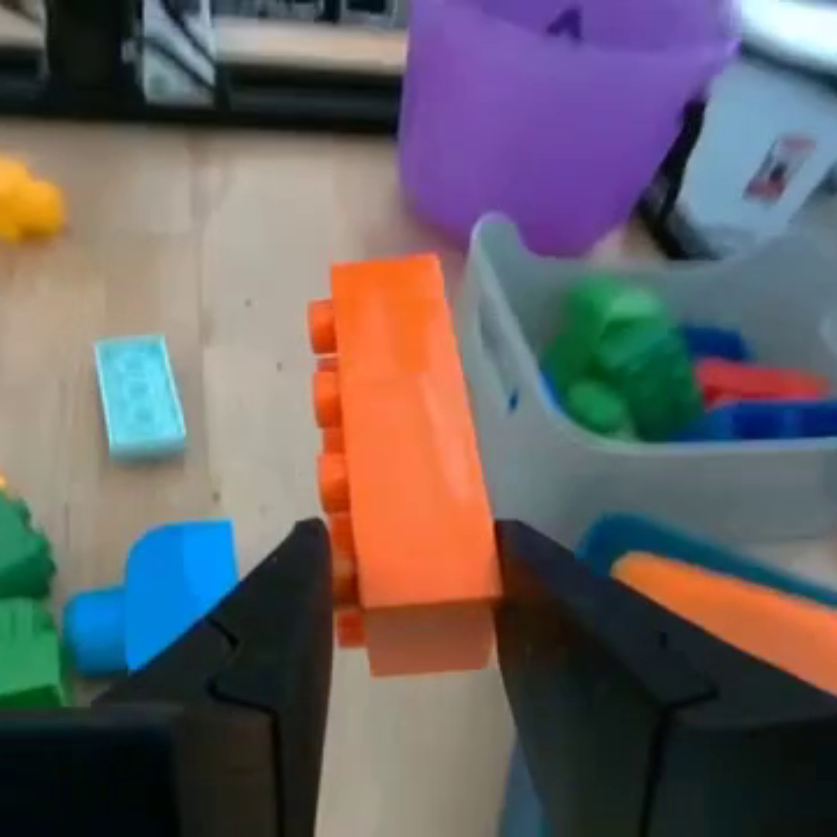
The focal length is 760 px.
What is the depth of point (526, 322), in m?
0.377
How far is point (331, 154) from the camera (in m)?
0.510
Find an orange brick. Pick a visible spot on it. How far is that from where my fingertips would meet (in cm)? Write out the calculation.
Where the fingertips would meet: at (408, 549), depth ≈ 10.9 cm
Orange brick: at (405, 452), depth ≈ 10.9 cm
Ahead = object depth - fingertip depth = 10.9 - 10.9 = 0.0 cm
Right of the fingertips ≈ 0.0 cm
Down from the fingertips ≈ -1.4 cm
Distance = sqrt(ahead^2 + right^2 + down^2) = sqrt(0.0^2 + 0.0^2 + (-1.4)^2) = 1.4 cm
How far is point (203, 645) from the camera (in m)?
0.068
